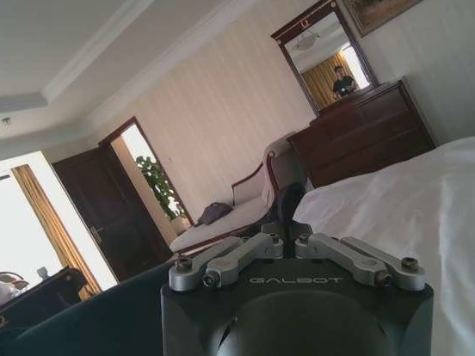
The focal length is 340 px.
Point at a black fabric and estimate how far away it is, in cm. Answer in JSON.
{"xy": [217, 210], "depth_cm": 389.0}
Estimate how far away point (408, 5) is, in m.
2.967
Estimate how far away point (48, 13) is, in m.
2.533
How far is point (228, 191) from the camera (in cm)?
432.2
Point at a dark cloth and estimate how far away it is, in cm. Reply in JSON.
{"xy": [342, 87], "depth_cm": 336.1}
